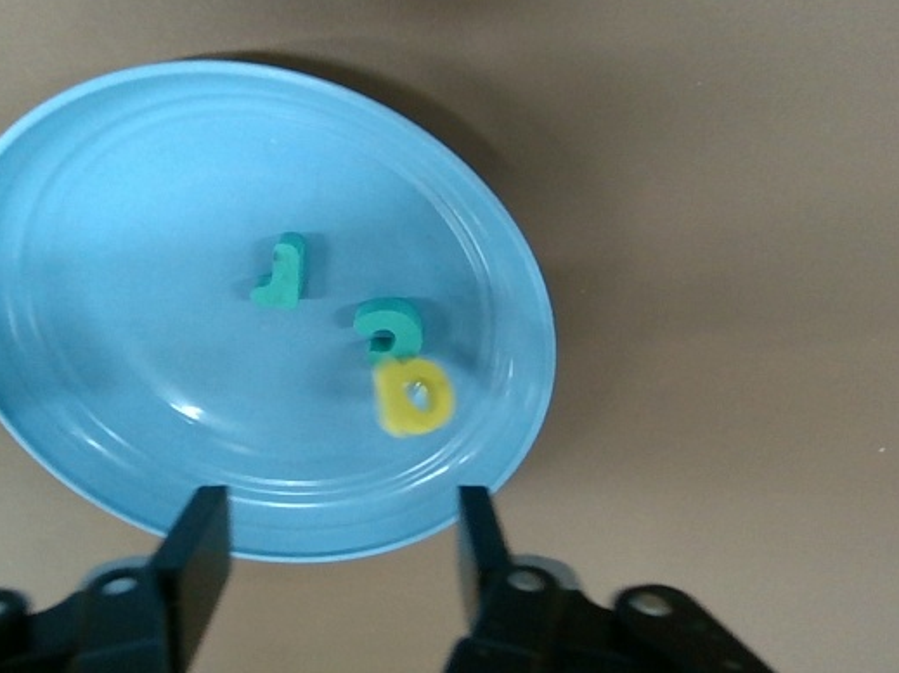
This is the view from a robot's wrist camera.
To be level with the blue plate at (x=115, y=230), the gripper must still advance 2.5 in.
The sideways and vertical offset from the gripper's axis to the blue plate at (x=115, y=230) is 3.1 in left and 2.7 in up.
